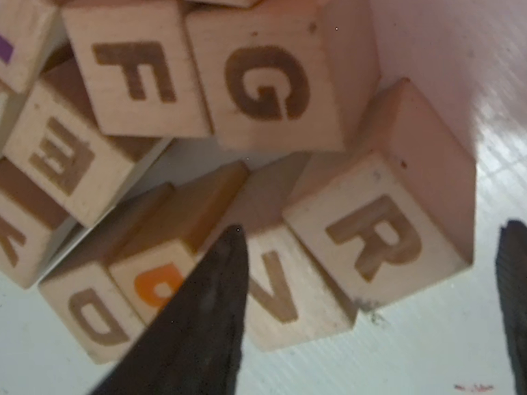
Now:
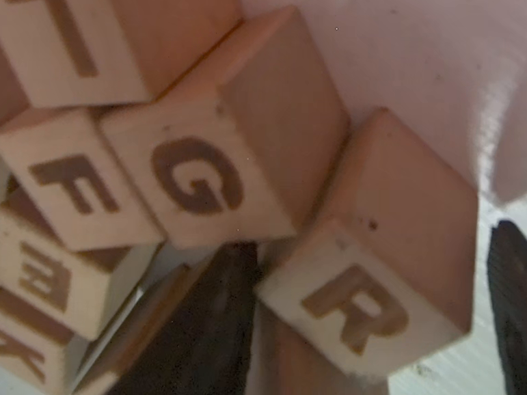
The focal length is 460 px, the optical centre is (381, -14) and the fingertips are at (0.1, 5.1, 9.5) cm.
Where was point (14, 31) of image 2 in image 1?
out of view
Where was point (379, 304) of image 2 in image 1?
[398, 233]
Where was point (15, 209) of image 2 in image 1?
[55, 84]
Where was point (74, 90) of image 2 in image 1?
out of view
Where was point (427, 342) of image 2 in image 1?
[434, 271]
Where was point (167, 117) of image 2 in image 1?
[258, 24]
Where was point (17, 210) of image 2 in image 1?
[57, 86]
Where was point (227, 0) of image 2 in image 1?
out of view
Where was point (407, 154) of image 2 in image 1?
[426, 117]
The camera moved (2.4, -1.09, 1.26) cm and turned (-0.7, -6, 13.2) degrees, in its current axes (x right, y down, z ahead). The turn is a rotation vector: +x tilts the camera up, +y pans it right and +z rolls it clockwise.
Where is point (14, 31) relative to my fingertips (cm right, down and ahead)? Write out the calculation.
In image 1: out of view, so can't triangulate
Depth by eye ≈ 8.1 cm
Right of the camera = (x − centre x) × depth ÷ focal length = (14 − 381) × 8.1 ÷ 460 = -6.5 cm
Down from the camera = (y − centre y) × depth ÷ focal length = (31 − (-14)) × 8.1 ÷ 460 = 0.8 cm
From the fingertips = (right, down, depth) − fingertips = (-6.5, 0.8, 8.1) − (0.1, 5.1, 9.5) = (-6.6, -4.3, -1.4) cm
If I closed now, would that point be between the fingertips? no
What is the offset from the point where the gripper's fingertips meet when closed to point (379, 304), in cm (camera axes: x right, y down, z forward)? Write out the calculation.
In image 1: (398, 233)
Lens distortion: small
Without the rotation = (398, 233) rotated by (0.7, 6, -13.2) degrees = (502, 214)
Disparity in x = 502 − 379 = 123 px
Pixels from centre = 502 − 381 = 121 px
Depth = (focal length × move right − pixels from centre × move ahead) ÷ disparity = (460 × 2.4 − 121 × 1.26) ÷ 123 = (1104 − 152.46) ÷ 123 = 951.54 ÷ 123 = 7.7 cm
Right of the camera ≈ 0.0 cm
Down from the camera ≈ 5.0 cm
From the fingertips = (right, down, depth) − fingertips = (0.0, 5.0, 7.7) − (0.1, 5.1, 9.5) = (-0.1, -0.1, -1.8) cm
If I closed now, would that point be between the fingertips? yes
